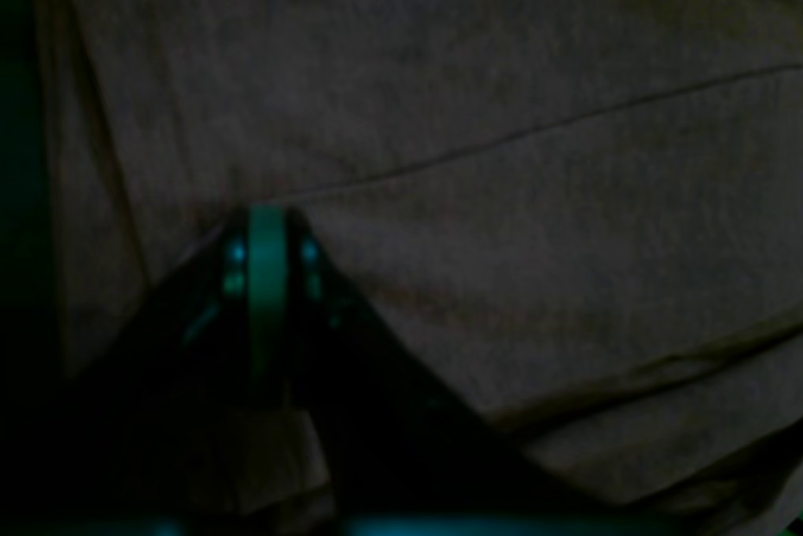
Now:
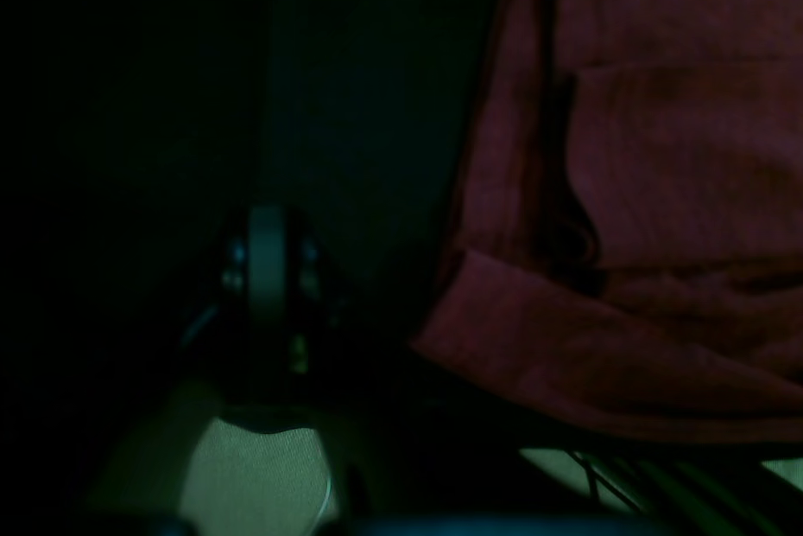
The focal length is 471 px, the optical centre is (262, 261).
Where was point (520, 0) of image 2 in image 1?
[75, 146]
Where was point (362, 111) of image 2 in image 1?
out of view
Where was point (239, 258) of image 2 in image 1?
on the gripper
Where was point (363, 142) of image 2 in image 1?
out of view
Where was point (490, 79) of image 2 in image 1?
[62, 270]
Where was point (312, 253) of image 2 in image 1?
on the gripper
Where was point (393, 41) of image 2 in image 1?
out of view
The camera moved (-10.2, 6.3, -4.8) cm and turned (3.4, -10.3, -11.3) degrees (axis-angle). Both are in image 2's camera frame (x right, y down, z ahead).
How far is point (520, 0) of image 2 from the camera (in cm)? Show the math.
Match in image 1: (75, 146)
Lens distortion: small
With the camera's turn undone = (75, 146) rotated by (-3.4, 10.3, 11.3) degrees = (190, 156)
Parallax in x = 190 − 520 = -330 px
Pixels from centre = 190 − 262 = -72 px
Depth = (focal length × move right − pixels from centre × move ahead) / parallax = (471 × (-10.2) − (-72) × (-4.8)) / (-330) = (-4804.2 − 345.6) / (-330) = -5149.8 / (-330) = 15.6 cm
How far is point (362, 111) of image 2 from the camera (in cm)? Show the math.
Match in image 1: out of view, so can't triangulate
Depth ≈ 16.3 cm
